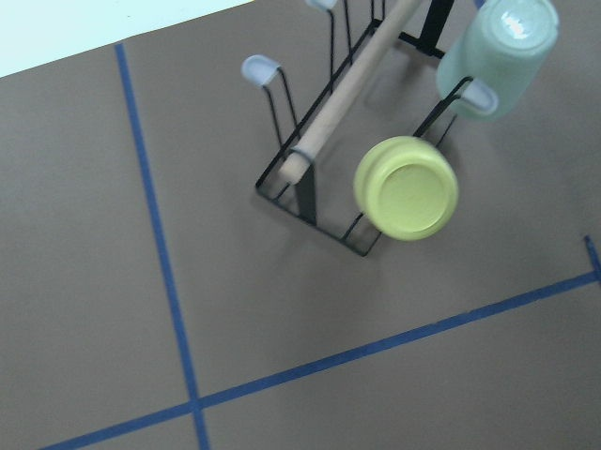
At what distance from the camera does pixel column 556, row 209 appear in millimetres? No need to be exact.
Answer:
Approximately 437 millimetres.
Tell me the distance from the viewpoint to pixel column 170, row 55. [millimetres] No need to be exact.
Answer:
Approximately 487 millimetres.
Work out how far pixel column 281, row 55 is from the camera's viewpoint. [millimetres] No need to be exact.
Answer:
Approximately 482 millimetres.
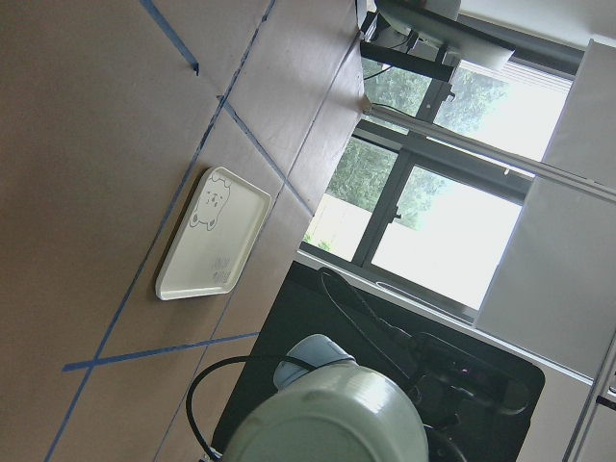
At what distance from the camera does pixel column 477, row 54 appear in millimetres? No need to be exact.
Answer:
Approximately 1021 millimetres.
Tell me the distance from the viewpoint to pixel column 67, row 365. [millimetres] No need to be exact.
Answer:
Approximately 549 millimetres.
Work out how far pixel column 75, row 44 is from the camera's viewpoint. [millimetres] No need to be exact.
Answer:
Approximately 378 millimetres.
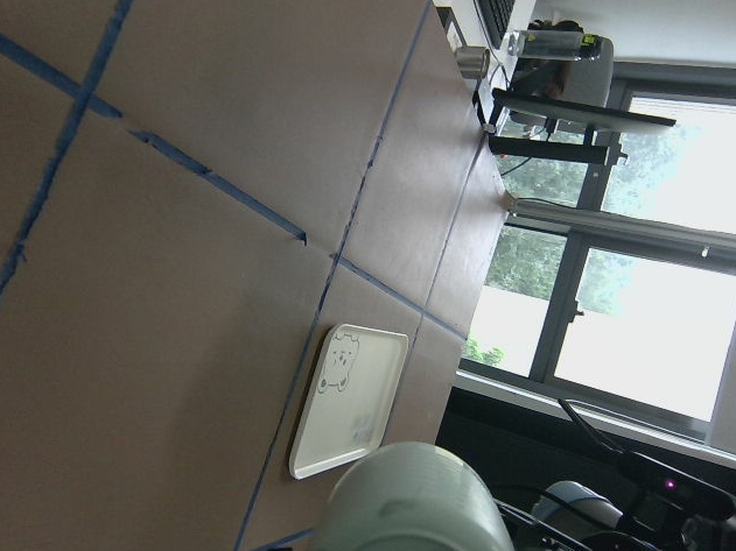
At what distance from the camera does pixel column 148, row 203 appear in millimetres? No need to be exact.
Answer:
Approximately 427 millimetres.
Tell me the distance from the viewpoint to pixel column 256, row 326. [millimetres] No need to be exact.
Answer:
Approximately 589 millimetres.
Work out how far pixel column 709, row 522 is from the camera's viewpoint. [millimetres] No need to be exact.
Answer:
Approximately 394 millimetres.
